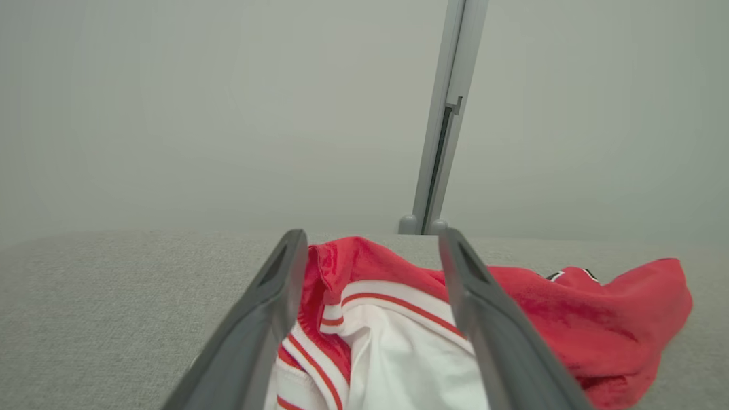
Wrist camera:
Which is closer to where the photo was taken from, the grey upright post @ (444, 105) or the white sleeve @ (393, 376)? Answer in a sentence. Answer: The white sleeve is closer.
please estimate depth for the pale wall @ (182, 91)
Tell me briefly. Answer: 62.1 cm.
camera to the surface at (56, 102) distance pls
Tell me briefly. Answer: Somewhere near 61.5 cm.
